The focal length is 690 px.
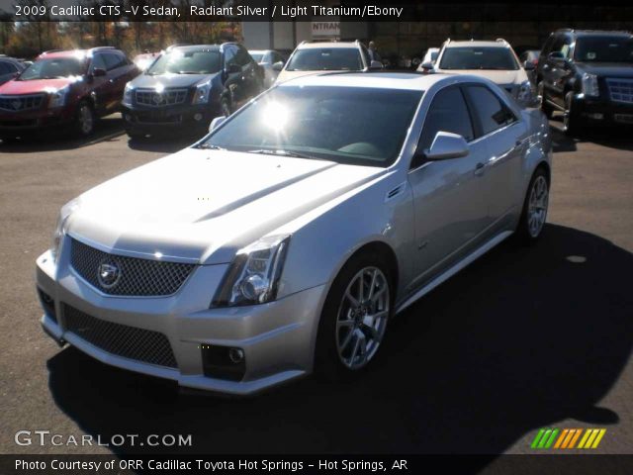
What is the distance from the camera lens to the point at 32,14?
36.3 metres

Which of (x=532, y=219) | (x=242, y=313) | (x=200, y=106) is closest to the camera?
(x=242, y=313)

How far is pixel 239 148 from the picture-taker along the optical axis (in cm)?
493

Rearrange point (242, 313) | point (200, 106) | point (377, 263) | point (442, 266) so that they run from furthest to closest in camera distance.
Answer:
point (200, 106)
point (442, 266)
point (377, 263)
point (242, 313)

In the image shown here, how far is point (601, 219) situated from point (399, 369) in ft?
14.0

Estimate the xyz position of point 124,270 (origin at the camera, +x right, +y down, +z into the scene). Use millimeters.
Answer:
(-964, 166, 3471)

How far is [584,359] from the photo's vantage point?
416 cm

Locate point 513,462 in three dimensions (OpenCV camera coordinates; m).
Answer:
(0.90, 1.03, 3.18)

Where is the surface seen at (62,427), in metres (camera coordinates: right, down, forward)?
(-1.26, 0.94, 3.45)

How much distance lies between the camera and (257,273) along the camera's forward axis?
336 centimetres

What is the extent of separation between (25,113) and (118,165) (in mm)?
3646

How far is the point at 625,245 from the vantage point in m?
6.39

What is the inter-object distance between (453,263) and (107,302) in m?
2.55

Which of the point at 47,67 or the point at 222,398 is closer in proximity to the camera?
the point at 222,398

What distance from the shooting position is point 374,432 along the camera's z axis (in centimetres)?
341

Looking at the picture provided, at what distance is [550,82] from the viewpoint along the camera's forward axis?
1516 centimetres

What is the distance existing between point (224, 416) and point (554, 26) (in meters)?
39.0

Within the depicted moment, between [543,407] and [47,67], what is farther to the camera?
[47,67]

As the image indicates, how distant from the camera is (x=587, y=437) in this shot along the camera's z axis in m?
3.37

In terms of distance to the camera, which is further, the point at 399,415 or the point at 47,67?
the point at 47,67

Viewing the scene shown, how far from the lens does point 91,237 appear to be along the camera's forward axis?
368 centimetres

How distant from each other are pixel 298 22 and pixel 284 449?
39.3m

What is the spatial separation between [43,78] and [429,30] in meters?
27.8
